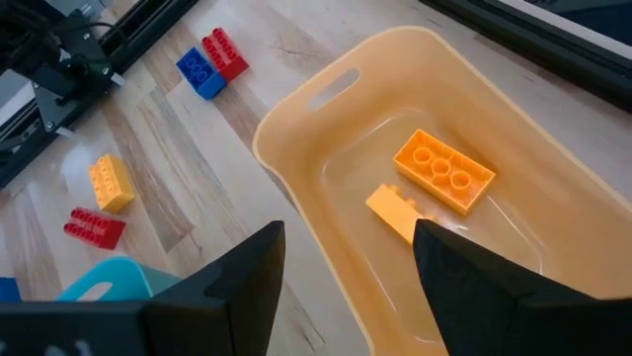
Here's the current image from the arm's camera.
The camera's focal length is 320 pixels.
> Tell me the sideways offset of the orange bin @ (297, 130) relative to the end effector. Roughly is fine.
left by 3 centimeters
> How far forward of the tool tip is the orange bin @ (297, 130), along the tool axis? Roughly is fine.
15 centimeters
